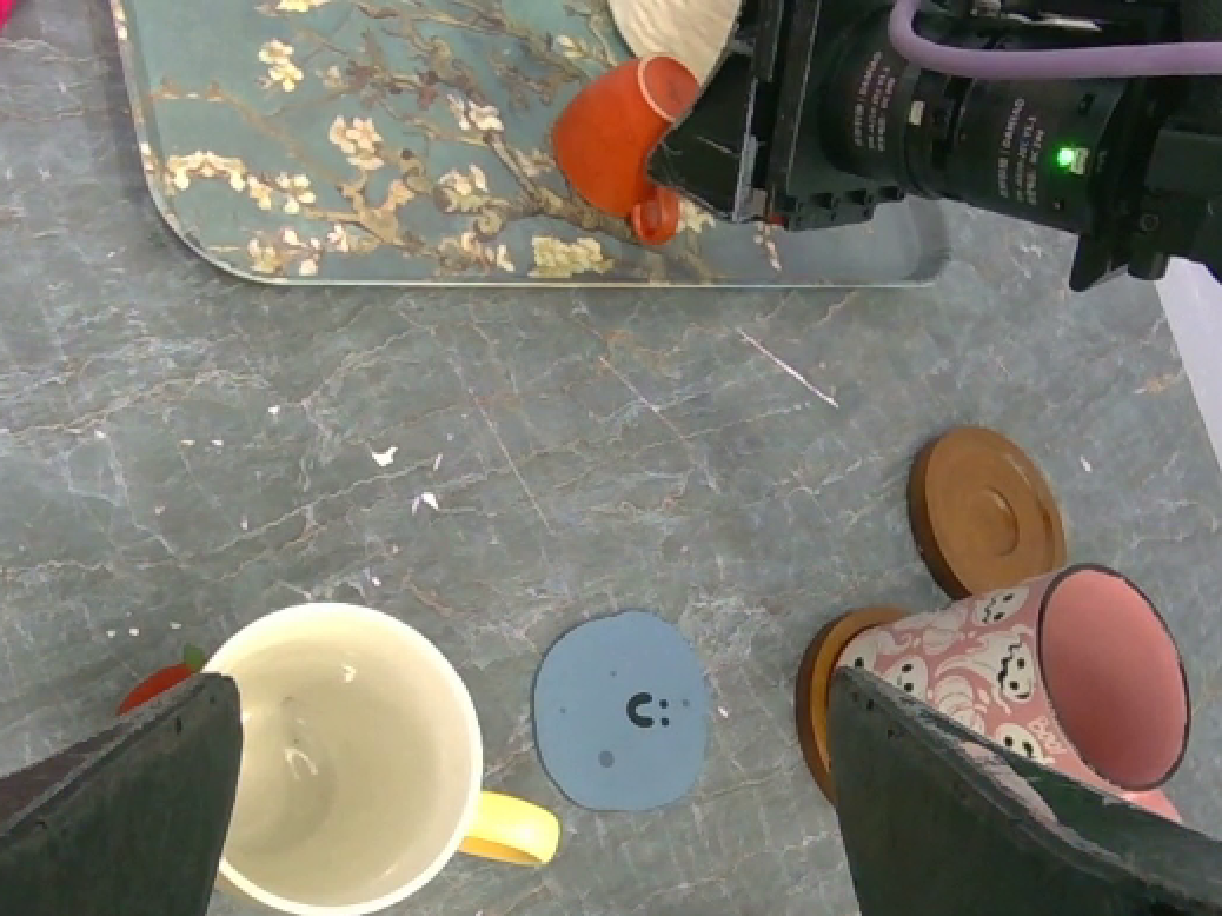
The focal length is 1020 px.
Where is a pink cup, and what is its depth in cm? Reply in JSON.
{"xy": [1041, 660], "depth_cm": 36.3}
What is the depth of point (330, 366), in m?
0.41
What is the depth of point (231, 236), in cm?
39.9
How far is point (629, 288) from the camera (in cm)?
49.0
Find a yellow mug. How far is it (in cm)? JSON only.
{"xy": [361, 801], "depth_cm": 34.0}
